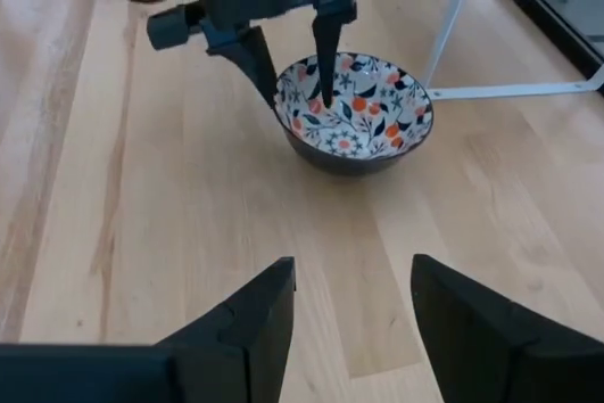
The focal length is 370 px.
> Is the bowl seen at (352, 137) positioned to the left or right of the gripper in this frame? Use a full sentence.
Relative to the end effector, the bowl seen at (352, 137) falls on the right.
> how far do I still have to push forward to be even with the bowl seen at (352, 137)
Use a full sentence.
Looking down the gripper's axis, the fingertips are behind the bowl seen at (352, 137) by 8.9 in.
